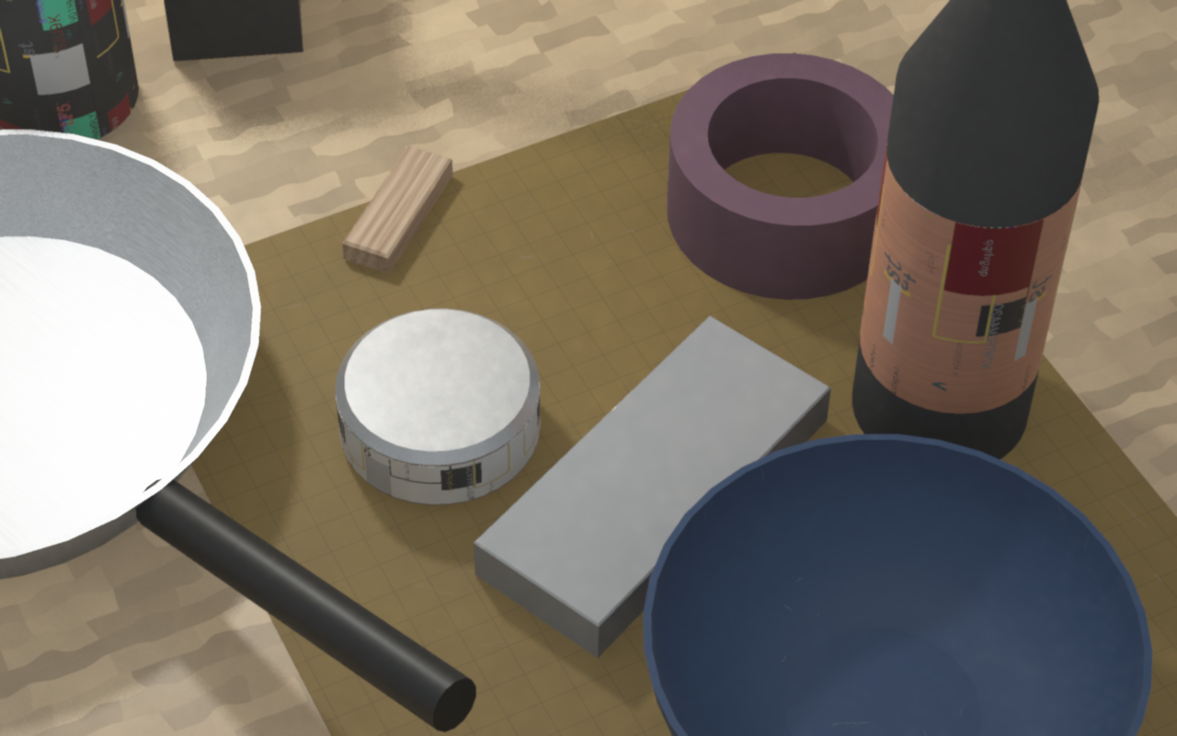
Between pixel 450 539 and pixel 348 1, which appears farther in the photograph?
pixel 348 1

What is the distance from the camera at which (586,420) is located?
3.544 feet

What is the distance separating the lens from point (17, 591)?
3.350 ft

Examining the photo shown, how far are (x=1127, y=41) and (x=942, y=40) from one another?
35.0 centimetres

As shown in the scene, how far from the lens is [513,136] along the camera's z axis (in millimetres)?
1193

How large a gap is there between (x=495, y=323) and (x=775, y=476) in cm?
14.6

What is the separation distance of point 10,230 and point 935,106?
445 mm

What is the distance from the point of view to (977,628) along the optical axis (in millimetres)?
1004

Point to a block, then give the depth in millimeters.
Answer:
[397, 209], 1143 millimeters

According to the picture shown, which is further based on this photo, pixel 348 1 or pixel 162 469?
pixel 348 1

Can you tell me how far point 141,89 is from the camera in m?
1.21

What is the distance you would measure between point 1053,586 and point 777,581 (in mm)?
108

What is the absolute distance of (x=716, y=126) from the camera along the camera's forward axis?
45.16 inches

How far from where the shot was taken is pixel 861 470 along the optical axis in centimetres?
101.1

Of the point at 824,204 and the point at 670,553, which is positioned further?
the point at 824,204

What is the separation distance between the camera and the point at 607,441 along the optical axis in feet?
3.42

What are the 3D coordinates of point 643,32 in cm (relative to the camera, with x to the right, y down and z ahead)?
(2.7, -16.5, 124.1)

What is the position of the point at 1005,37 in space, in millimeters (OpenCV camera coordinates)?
(149, -118, 902)
